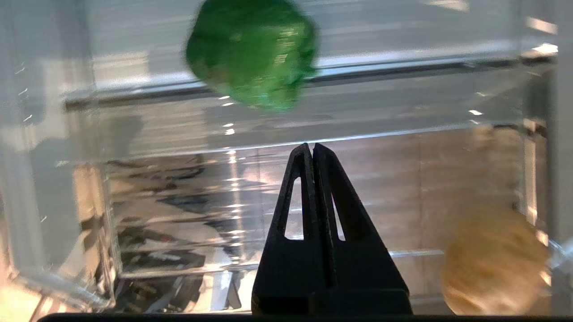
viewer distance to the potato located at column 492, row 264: 198 mm
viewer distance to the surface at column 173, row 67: 251 mm
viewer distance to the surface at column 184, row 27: 240 mm
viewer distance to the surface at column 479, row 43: 245 mm
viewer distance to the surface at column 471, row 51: 249 mm
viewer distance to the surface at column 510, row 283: 192 mm
